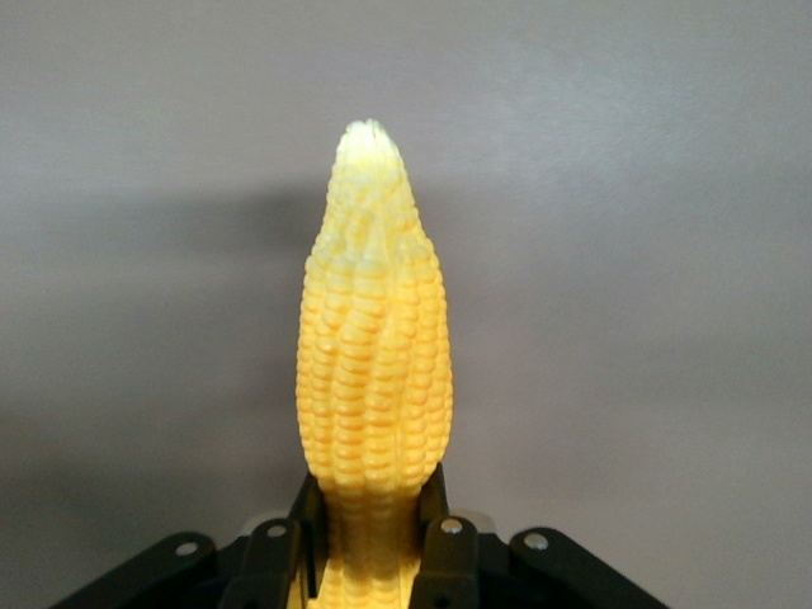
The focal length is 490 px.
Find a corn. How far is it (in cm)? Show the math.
Position in the image: (373, 367)
Opposite edges: (297, 364), (449, 364)
Apparent size = 449 - 297 = 152 px
Actual size: about 4.1 cm
Depth = focal length * actual size / apparent size = 490 * 4.1 / 152 = 13.2 cm
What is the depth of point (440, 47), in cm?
22.1
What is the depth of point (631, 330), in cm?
24.9
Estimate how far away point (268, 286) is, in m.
0.254
